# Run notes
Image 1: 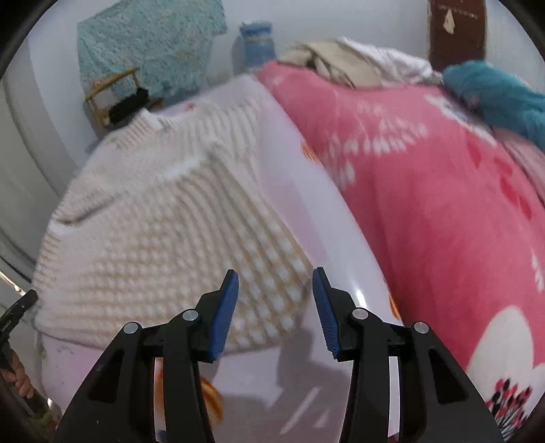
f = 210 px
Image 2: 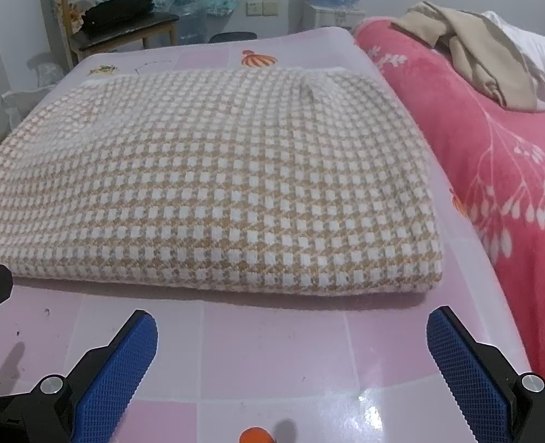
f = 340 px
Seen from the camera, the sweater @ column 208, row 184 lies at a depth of 22.1 cm.
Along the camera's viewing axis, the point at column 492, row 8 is 137.3 cm out.
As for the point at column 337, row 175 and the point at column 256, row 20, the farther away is the point at column 256, row 20.
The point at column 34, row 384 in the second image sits 16.6 cm from the camera.
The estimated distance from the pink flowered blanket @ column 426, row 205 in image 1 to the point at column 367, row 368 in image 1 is 13.5 cm.
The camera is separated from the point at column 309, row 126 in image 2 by 26.5 cm.
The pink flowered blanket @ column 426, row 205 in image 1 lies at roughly 13.2 cm from the camera.
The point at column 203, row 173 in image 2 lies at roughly 22.6 cm from the camera.
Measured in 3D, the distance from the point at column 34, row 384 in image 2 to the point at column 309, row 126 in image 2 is 28.8 cm.
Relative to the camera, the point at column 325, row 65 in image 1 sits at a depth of 32.9 cm.
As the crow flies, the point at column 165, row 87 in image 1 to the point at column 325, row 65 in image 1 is 154.2 cm.
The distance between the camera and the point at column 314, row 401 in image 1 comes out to 8.8 cm.
